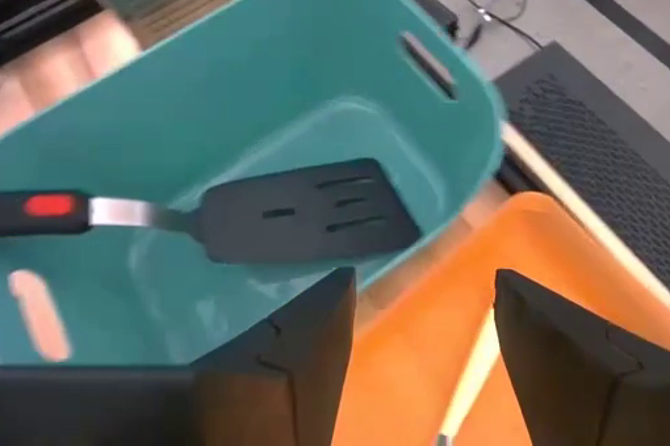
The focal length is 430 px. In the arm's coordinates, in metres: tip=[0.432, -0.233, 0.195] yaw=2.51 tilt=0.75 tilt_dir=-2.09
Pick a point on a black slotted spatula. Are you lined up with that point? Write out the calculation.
Black slotted spatula: at (304, 210)
Spot straight below the gripper: (435, 348)
Offset right in the picture ≈ -0.092 m
Offset up in the picture ≈ 0.094 m
Picture right, in the arm's axes = (cos(yaw), sin(yaw)) = (cos(2.51), sin(2.51)) = (-0.807, 0.590)
Picture up, in the arm's axes = (-sin(yaw), cos(yaw)) = (-0.590, -0.807)
Move = offset right × picture right + offset up × picture up = -0.092 × (-0.807, 0.590) + 0.094 × (-0.590, -0.807) = (0.019, -0.130) m
New position = tip + move = (0.432, -0.233) + (0.019, -0.130) = (0.451, -0.363) m
Distance to move = √(0.019² + (-0.130)²) = 0.131 m
Lined up (within 0.02 m)? 0.131 ≥ 0.02, so no
